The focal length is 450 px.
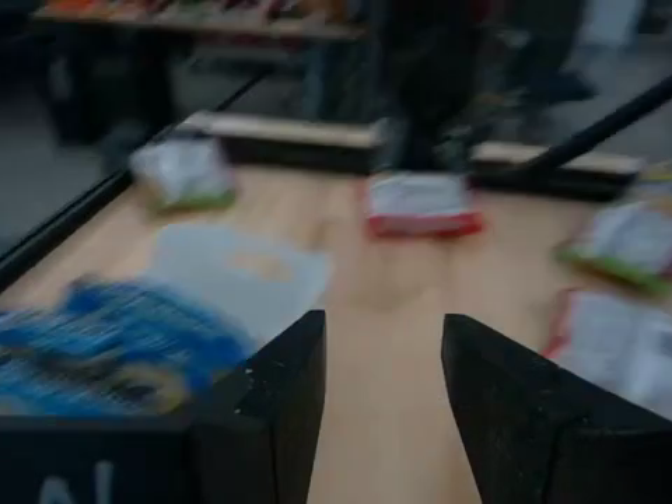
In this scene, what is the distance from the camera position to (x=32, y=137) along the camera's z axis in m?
2.90

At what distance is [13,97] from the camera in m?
3.45

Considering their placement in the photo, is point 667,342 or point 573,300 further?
point 573,300

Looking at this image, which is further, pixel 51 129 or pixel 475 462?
pixel 51 129

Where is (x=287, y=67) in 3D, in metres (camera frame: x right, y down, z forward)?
(-0.358, -1.367, 3.385)

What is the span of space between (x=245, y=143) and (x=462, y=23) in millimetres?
338

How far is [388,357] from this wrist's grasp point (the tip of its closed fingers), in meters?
0.26

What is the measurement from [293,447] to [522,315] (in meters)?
0.38

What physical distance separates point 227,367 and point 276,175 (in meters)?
0.43

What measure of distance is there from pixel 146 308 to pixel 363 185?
0.41 metres

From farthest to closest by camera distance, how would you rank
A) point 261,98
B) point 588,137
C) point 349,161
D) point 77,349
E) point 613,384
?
point 261,98
point 349,161
point 588,137
point 613,384
point 77,349

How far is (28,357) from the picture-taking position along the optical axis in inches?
8.13

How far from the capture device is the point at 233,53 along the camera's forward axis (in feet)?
11.30

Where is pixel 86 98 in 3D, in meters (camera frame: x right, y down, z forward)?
(-1.492, -0.916, 2.746)

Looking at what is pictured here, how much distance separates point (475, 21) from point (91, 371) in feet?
1.74

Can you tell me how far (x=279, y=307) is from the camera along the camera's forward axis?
401mm

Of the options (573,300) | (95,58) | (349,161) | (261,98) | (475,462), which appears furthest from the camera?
(261,98)

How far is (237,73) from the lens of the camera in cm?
359.6

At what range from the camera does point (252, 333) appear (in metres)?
0.37

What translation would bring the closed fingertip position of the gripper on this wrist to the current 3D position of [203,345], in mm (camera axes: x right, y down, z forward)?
(-79, 26, 116)

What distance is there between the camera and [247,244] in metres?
0.48

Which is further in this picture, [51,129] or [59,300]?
[51,129]

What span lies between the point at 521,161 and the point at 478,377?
602 millimetres

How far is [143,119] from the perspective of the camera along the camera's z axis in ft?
9.18

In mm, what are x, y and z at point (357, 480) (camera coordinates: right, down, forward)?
(13, 139, 271)

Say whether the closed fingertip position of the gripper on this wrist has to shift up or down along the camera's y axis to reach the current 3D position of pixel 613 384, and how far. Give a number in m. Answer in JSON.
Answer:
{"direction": "down", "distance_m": 0.070}

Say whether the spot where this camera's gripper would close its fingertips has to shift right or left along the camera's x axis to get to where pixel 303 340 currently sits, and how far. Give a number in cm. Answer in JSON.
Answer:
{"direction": "left", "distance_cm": 2.0}
